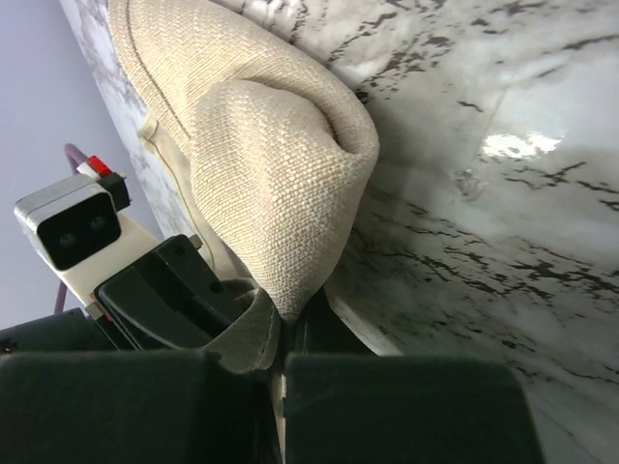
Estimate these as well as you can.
[request] How far away does the spot at [330, 302] sit from the point where this was shot in centimeters?
[reply] It's about 16.0 cm away.
[request] How far into the scene is the spot at [558, 413], counting from the camera in centimeters?
[reply] About 8.1 cm from the camera.
[request] Does the camera see the spot at [41, 186] from a shorter distance than the spot at [403, 255]? Answer yes or no.
[reply] No.
